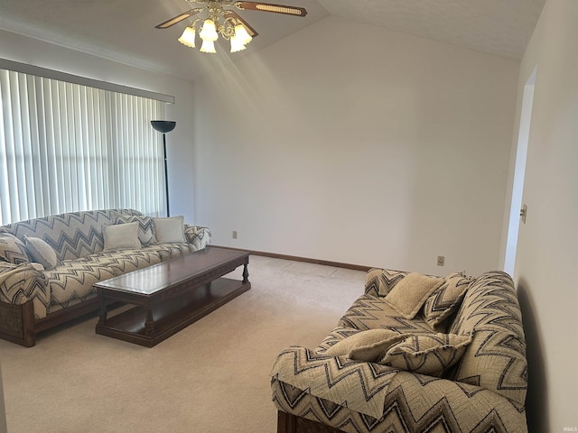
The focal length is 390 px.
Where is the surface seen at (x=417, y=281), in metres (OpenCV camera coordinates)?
(0.91, 0.47, 2.80)

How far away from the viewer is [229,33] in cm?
291

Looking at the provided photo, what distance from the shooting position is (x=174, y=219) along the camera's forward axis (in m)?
4.85

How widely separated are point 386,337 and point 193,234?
11.3ft

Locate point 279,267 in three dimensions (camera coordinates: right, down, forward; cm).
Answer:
(-13, 67, 520)

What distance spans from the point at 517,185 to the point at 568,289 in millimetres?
2585

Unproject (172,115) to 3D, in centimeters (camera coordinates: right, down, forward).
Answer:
(-165, -144, 560)

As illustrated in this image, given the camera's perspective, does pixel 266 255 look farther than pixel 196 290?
Yes

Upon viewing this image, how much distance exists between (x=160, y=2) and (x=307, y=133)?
2270 millimetres

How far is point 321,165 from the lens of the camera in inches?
204

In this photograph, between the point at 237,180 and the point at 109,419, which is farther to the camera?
the point at 237,180

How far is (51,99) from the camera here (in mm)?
4000

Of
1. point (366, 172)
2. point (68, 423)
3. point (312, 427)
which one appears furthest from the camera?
point (366, 172)

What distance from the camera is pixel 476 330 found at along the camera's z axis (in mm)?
1661

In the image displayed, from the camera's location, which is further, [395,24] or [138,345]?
[395,24]

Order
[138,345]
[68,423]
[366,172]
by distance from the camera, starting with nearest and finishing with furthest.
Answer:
[68,423], [138,345], [366,172]

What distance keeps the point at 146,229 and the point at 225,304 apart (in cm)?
148

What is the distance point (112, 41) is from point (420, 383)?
4406 millimetres

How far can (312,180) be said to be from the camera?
5.26 meters

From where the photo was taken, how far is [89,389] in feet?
7.98

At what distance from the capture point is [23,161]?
3.78m

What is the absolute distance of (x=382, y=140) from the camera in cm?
478

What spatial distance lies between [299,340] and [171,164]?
11.7 feet
